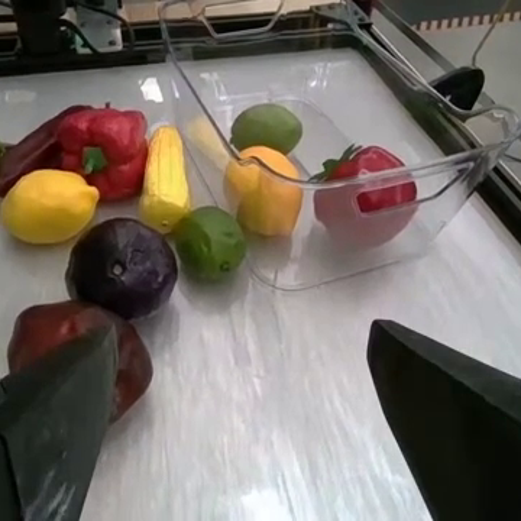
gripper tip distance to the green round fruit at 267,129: 31.9 cm
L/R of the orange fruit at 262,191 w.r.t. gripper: Right
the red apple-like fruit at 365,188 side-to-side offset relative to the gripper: Right by 8.3 cm
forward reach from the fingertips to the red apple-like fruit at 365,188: 16.5 cm
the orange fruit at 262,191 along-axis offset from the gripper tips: 20.9 cm
